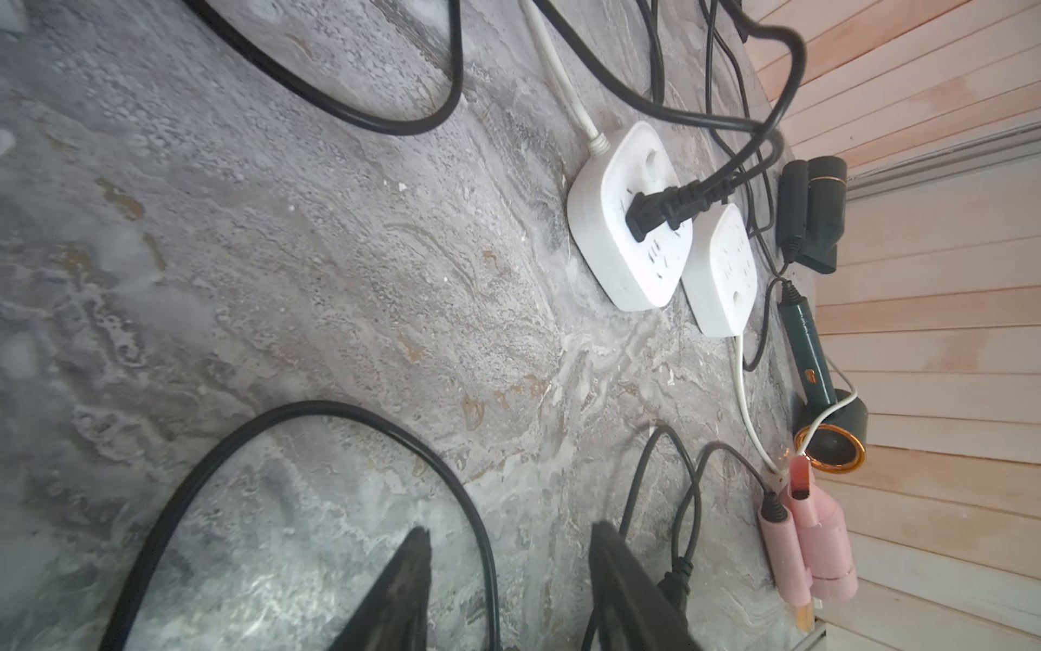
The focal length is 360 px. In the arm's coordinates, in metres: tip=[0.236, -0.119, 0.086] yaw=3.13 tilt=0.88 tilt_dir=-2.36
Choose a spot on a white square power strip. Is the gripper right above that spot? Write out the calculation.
White square power strip: at (637, 269)
Going straight down, the gripper lands at: (398, 481)
Offset right in the image ≈ 0.131 m
Offset up in the image ≈ 0.099 m
Image right, in the arm's axes = (cos(yaw), sin(yaw)) = (cos(3.13), sin(3.13)) = (-1.000, 0.012)
Image up, in the arm's axes = (-sin(yaw), cos(yaw)) = (-0.012, -1.000)
Move = offset right × image right + offset up × image up = 0.131 × (-1.000, 0.012) + 0.099 × (-0.012, -1.000) = (-0.132, -0.097) m
Goal = tip + move = (0.236, -0.119) + (-0.132, -0.097) = (0.104, -0.216) m
Distance to move = √((-0.132)² + (-0.097)²) = 0.164 m
Lined up (within 0.02 m)? 0.164 ≥ 0.02, so no
